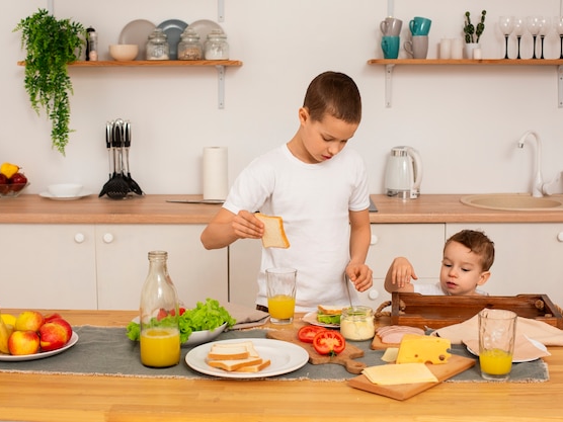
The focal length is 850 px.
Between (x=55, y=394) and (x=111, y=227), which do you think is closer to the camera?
(x=55, y=394)

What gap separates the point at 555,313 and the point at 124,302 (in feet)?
6.63

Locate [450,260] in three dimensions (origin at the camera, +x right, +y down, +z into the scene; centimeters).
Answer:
(48, 14, 242)

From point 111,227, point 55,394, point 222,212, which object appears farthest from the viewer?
point 111,227

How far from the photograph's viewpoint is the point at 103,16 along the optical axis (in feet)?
13.0

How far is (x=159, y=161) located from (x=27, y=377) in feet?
7.76

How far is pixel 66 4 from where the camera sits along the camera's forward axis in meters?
3.96

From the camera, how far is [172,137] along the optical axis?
4.03m

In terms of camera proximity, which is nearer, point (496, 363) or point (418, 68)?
point (496, 363)

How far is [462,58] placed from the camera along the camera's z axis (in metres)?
3.88

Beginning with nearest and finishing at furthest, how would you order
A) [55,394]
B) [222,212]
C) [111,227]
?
[55,394] < [222,212] < [111,227]

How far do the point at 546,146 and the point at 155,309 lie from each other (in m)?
2.76

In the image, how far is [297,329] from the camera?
2.05 meters

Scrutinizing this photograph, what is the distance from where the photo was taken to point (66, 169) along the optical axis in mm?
4074

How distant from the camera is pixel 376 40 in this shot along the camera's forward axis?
394cm

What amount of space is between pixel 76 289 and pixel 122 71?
108 centimetres

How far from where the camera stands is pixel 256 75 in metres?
3.97

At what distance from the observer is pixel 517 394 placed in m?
1.63

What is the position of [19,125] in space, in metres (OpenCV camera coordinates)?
(-1.24, -0.40, 4.06)

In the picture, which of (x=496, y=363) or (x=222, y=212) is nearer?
(x=496, y=363)

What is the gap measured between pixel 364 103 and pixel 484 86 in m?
0.57

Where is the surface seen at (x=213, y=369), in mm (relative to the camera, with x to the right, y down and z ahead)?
(-139, 323, 1733)

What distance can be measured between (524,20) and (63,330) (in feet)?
9.04
